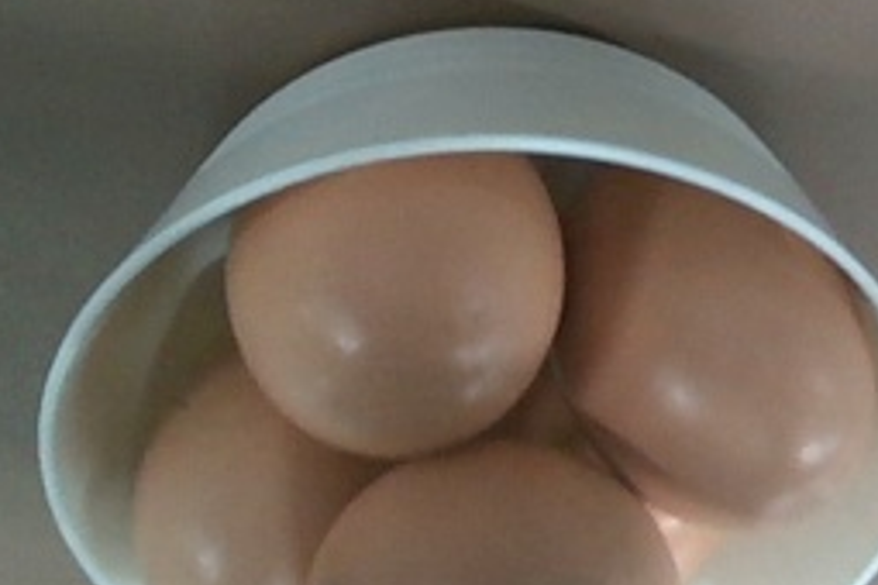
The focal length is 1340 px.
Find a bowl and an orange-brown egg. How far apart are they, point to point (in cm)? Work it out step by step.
Bowl: at (566, 101), depth ≈ 15.9 cm
Orange-brown egg: at (721, 369), depth ≈ 16.8 cm
Difference in the image plane ≈ 3.8 cm
Depth difference = 16.8 - 15.9 = 0.9 cm
Distance = √(difference in the image plane² + depth difference²) = √(3.8² + 0.9²) = 3.9 cm
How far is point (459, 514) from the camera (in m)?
0.157
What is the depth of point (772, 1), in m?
0.192
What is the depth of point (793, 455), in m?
0.171
